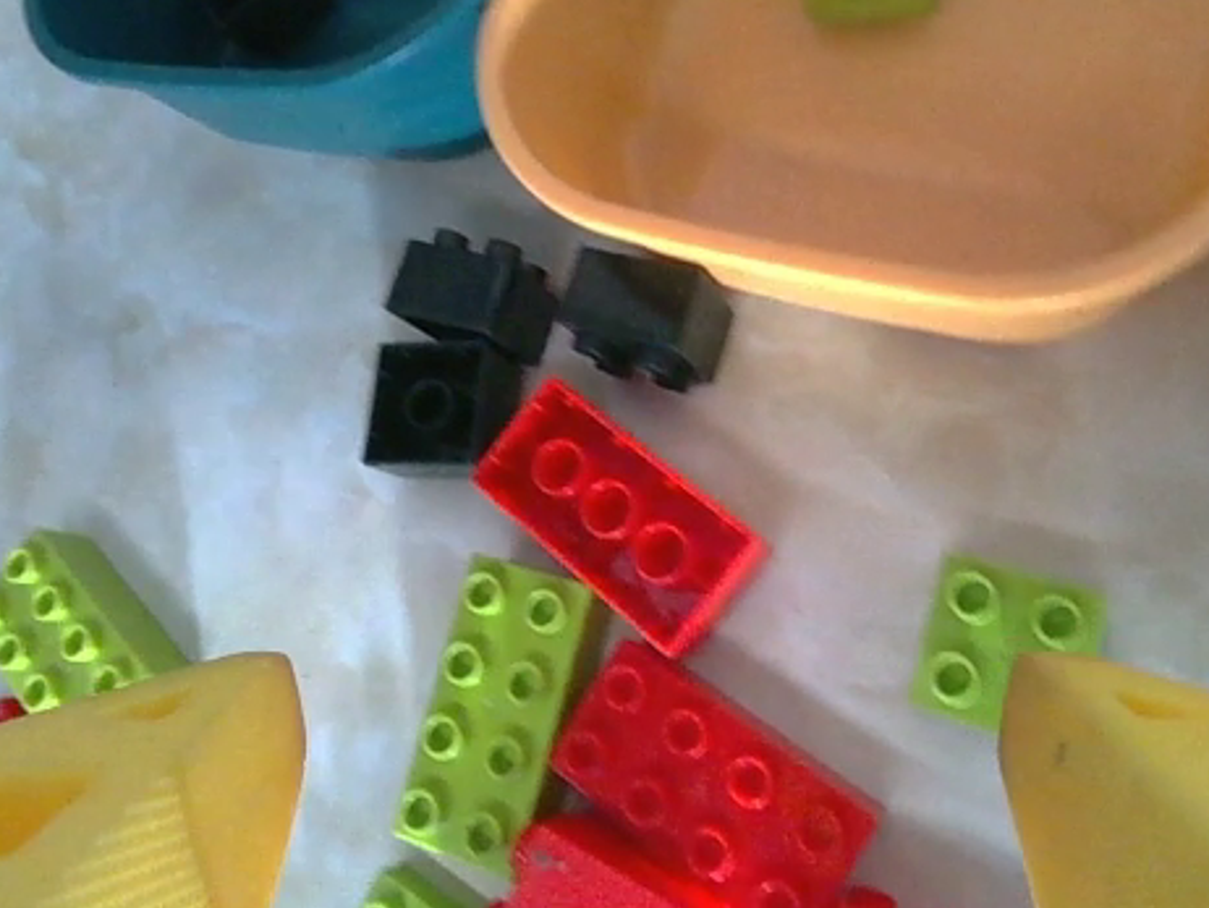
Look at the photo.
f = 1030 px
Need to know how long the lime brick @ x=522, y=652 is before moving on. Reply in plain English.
around 2.5 inches
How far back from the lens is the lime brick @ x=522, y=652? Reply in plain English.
9.1 inches from the camera.
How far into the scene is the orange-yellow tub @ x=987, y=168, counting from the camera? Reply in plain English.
Roughly 9.8 inches.
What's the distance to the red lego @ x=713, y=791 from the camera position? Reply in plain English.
8.2 inches, roughly.
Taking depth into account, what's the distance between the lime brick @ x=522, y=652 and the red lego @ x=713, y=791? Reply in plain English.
Roughly 2.0 inches.
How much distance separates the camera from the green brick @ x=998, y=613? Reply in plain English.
Depth: 7.9 inches.
